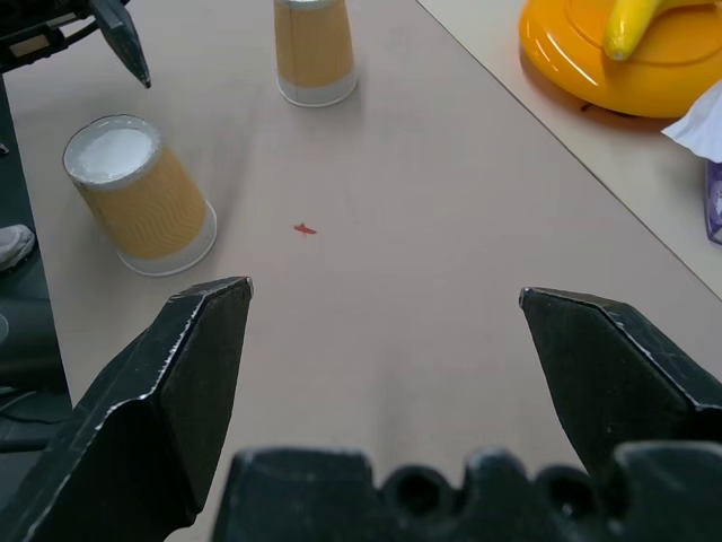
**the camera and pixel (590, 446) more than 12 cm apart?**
Nope.

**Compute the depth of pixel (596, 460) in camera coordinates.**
7.5 cm.

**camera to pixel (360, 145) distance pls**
36.5 cm.

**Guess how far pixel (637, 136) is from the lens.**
36.7 cm.

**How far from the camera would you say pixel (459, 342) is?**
27.8 cm.

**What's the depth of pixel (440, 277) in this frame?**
30.2 cm.

